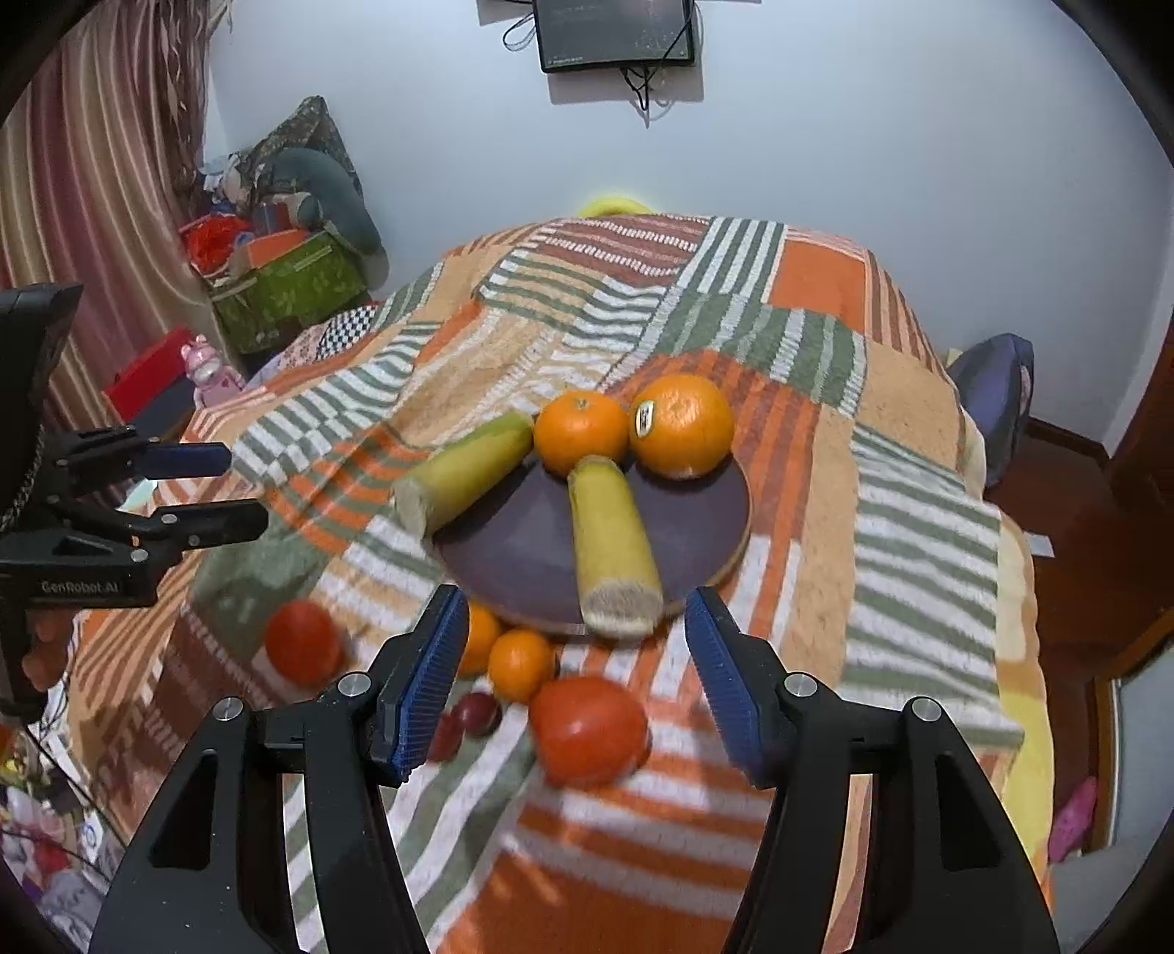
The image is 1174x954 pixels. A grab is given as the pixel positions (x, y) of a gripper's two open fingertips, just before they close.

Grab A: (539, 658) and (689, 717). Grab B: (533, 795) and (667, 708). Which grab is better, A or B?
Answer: B

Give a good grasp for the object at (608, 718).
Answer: [[514, 757], [666, 707]]

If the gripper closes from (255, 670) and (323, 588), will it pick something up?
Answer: No

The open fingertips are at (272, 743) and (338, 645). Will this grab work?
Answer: No

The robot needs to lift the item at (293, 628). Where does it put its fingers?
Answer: [[278, 696], [349, 607]]

